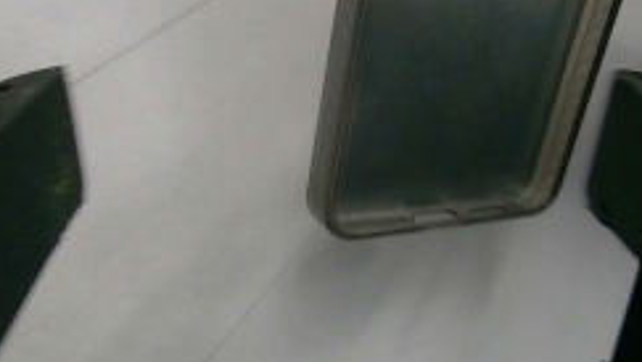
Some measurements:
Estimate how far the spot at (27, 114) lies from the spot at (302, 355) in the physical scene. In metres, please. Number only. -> 0.117
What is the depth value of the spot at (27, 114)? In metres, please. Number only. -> 0.076
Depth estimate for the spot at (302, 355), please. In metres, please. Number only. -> 0.170
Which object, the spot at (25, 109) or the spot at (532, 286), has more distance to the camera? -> spot at (532, 286)
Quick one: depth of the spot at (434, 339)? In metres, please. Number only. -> 0.189
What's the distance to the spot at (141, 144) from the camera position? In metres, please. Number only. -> 0.183
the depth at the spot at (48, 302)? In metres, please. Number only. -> 0.151
